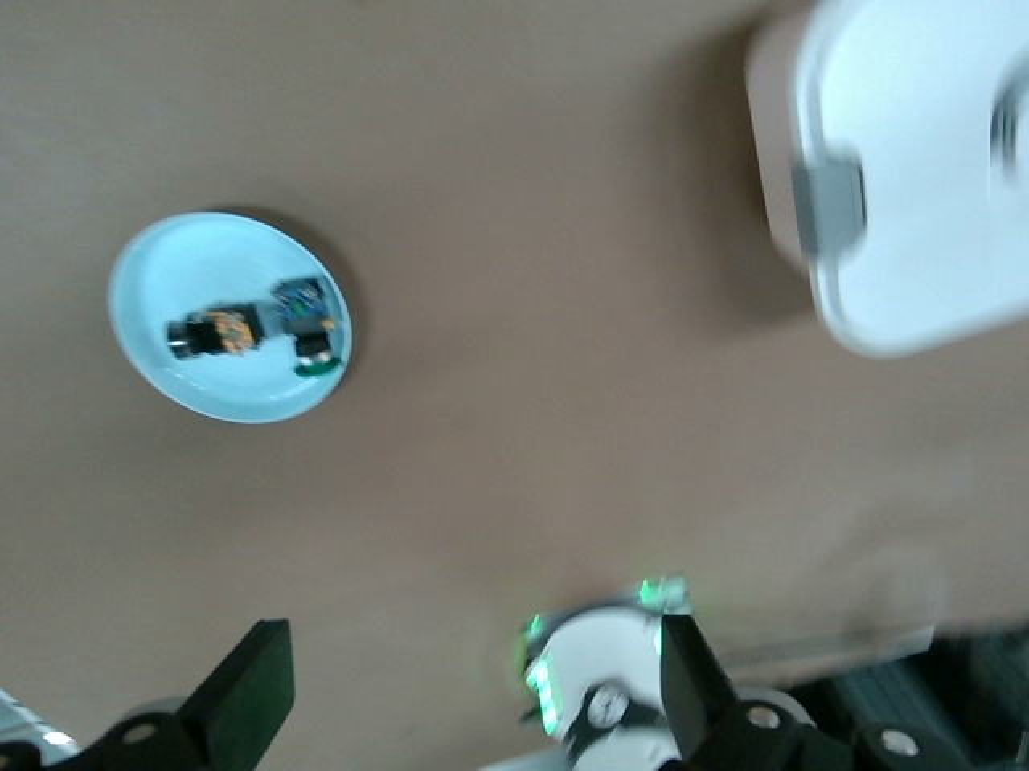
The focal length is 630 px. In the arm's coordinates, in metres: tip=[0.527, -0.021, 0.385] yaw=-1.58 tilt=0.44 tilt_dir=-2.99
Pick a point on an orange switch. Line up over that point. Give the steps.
Orange switch: at (225, 333)
Going straight down, the gripper lands at: (468, 227)
Error right in the image ≈ -0.199 m
Error up in the image ≈ -0.069 m
Image right, in the arm's axes = (cos(yaw), sin(yaw)) = (cos(-1.58), sin(-1.58)) = (-0.009, -1.000)
Image up, in the arm's axes = (-sin(yaw), cos(yaw)) = (1.000, -0.009)
Move = error right × image right + error up × image up = -0.199 × (-0.009, -1.000) + (-0.069) × (1.000, -0.009) = (-0.067, 0.200) m
New position = tip + move = (0.527, -0.021) + (-0.067, 0.200) = (0.460, 0.179) m
Length of the move = √((-0.067)² + 0.200²) = 0.211 m
Lined up to begin with (within 0.02 m)? 0.211 ≥ 0.02, so no
